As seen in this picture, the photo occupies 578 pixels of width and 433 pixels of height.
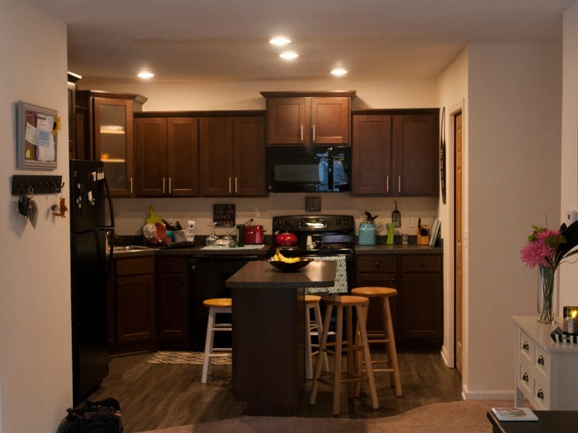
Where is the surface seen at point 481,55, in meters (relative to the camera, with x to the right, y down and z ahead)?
(1.35, -1.13, 5.25)

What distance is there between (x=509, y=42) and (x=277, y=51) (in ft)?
5.50

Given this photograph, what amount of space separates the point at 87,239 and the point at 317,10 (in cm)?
229

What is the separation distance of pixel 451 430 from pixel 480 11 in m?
2.53

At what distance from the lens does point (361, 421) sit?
479cm

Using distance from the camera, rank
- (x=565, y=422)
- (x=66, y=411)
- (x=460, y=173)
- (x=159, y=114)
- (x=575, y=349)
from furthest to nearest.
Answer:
(x=159, y=114) → (x=460, y=173) → (x=66, y=411) → (x=575, y=349) → (x=565, y=422)

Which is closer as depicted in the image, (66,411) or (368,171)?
(66,411)

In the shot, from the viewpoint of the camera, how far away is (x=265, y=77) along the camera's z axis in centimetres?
703

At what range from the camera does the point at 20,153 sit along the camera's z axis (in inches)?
152

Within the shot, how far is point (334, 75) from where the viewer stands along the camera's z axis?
688 cm

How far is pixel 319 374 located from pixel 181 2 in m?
2.65

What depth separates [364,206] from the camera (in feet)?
24.1

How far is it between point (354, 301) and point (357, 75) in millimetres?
2713

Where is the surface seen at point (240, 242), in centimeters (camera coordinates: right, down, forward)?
(-48, 25, 723)

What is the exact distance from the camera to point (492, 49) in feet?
17.2

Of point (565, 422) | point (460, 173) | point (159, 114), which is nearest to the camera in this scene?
point (565, 422)

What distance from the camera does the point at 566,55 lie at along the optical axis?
165 inches

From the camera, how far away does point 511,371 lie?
5.35 meters

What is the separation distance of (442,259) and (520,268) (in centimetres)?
132

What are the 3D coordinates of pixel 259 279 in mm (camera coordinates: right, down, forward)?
(-179, 385, 4546)

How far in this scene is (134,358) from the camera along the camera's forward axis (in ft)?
21.6

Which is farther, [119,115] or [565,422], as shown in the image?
[119,115]

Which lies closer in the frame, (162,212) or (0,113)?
(0,113)
